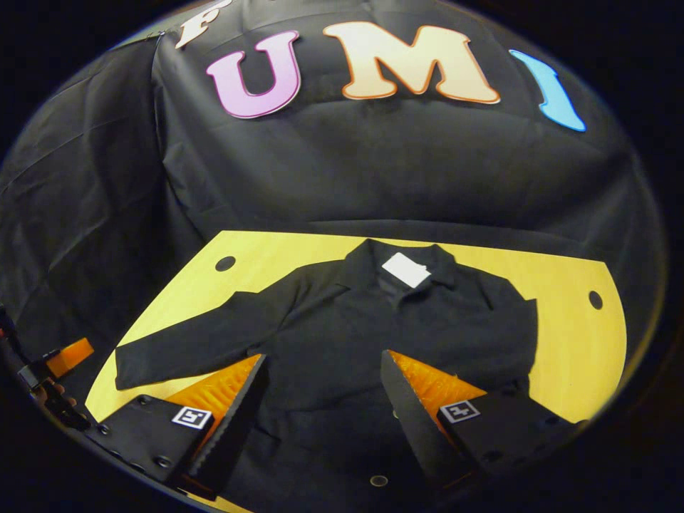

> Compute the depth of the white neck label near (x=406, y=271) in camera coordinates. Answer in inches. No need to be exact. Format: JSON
{"estimate_in": 16}
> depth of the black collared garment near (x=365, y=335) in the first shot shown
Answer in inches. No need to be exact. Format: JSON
{"estimate_in": 12}
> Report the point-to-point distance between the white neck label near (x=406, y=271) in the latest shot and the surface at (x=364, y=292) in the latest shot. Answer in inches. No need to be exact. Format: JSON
{"estimate_in": 4}
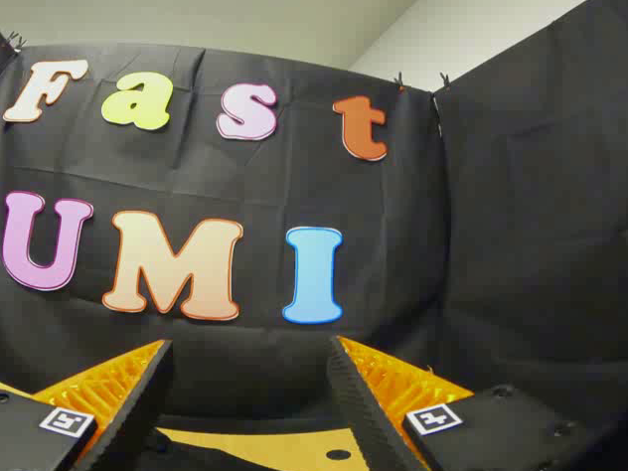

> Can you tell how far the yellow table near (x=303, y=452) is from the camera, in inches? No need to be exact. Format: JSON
{"estimate_in": 23}
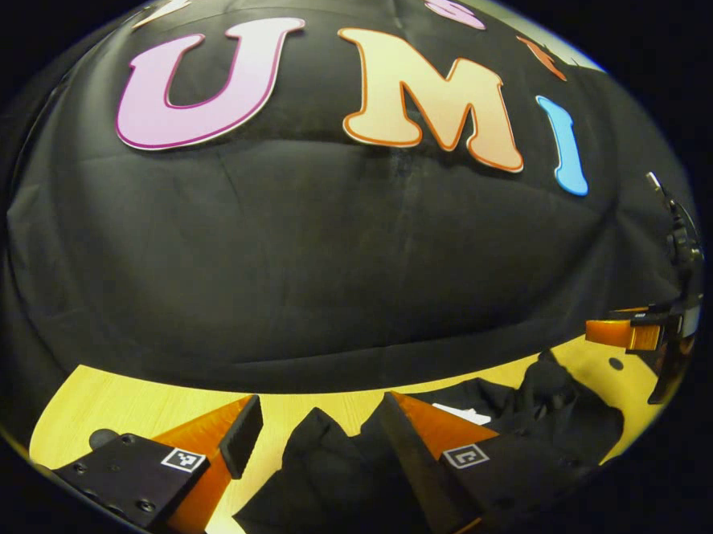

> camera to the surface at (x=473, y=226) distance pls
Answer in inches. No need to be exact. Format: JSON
{"estimate_in": 14}
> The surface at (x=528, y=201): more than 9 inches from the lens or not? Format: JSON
{"estimate": true}
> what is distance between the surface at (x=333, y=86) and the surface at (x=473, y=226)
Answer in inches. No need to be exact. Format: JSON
{"estimate_in": 12}
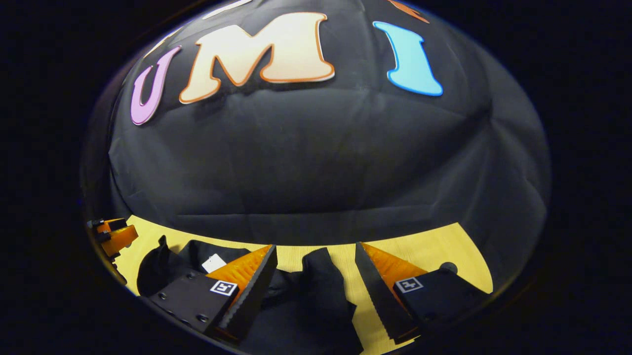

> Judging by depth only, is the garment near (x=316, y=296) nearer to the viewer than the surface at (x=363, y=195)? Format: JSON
{"estimate": true}
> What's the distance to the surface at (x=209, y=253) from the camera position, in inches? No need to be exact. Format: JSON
{"estimate_in": 10}
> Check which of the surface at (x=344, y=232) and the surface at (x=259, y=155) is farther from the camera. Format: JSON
{"estimate": "surface at (x=344, y=232)"}
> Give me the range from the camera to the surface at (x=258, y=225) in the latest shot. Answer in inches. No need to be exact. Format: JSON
{"estimate_in": 17}
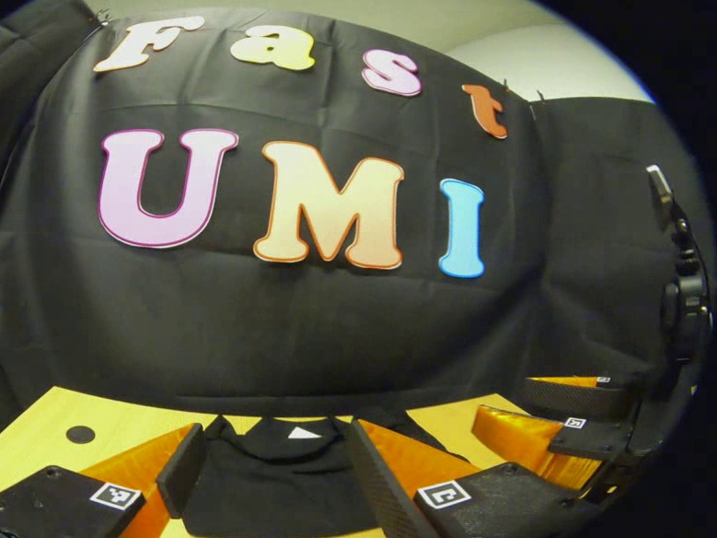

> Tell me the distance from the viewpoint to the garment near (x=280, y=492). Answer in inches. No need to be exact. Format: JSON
{"estimate_in": 10}
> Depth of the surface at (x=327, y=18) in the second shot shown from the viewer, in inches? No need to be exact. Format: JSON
{"estimate_in": 86}
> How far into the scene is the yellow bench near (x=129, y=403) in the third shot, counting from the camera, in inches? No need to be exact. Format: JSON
{"estimate_in": 7}
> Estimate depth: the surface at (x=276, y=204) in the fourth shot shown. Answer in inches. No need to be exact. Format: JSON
{"estimate_in": 16}
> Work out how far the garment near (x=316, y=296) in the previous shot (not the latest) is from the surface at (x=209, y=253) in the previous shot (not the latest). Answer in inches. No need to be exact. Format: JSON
{"estimate_in": 9}
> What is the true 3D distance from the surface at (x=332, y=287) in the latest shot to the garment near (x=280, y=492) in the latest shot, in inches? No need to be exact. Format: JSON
{"estimate_in": 17}
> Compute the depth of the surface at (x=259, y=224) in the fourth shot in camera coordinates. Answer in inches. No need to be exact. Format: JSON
{"estimate_in": 17}
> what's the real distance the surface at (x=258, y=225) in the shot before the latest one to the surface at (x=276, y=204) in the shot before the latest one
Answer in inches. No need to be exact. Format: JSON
{"estimate_in": 4}
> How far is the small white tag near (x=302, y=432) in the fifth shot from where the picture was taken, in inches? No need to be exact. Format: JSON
{"estimate_in": 16}
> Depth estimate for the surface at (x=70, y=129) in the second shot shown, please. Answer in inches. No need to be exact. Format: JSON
{"estimate_in": 29}
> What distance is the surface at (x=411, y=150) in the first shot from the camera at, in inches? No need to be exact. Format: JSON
{"estimate_in": 19}
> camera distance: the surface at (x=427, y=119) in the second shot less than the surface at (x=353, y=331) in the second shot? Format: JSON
{"estimate": false}
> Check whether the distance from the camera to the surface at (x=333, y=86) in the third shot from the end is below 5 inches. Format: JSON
{"estimate": false}
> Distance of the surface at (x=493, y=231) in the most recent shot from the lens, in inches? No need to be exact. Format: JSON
{"estimate_in": 30}
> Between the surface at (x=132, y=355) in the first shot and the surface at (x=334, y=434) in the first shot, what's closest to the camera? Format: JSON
{"estimate": "surface at (x=334, y=434) in the first shot"}
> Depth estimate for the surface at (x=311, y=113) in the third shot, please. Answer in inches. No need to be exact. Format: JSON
{"estimate_in": 10}
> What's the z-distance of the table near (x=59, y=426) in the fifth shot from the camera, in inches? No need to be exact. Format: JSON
{"estimate_in": 8}
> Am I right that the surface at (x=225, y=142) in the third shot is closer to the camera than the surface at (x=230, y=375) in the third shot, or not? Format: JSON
{"estimate": true}
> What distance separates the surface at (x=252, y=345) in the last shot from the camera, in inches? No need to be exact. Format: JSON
{"estimate_in": 21}
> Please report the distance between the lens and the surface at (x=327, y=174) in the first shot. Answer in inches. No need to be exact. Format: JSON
{"estimate_in": 23}
